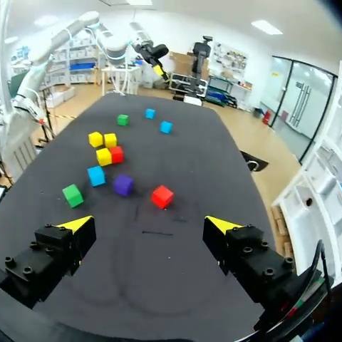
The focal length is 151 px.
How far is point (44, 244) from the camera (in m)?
0.061
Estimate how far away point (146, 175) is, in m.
0.362
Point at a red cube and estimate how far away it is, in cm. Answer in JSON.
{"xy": [162, 196], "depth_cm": 28.9}
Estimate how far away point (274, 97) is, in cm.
302.7
